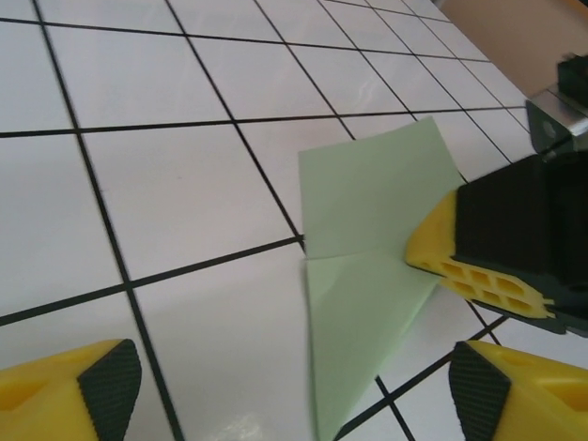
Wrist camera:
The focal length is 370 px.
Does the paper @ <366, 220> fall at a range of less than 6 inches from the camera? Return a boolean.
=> False
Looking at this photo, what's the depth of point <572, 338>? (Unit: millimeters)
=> Looks like 275 millimeters.
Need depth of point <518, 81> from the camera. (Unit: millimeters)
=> About 607 millimeters from the camera.
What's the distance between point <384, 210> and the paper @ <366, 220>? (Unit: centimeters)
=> My estimate is 1.9 centimeters.
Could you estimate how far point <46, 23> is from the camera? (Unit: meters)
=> Maybe 0.247 meters.
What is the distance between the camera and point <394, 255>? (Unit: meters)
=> About 0.234 meters from the camera.
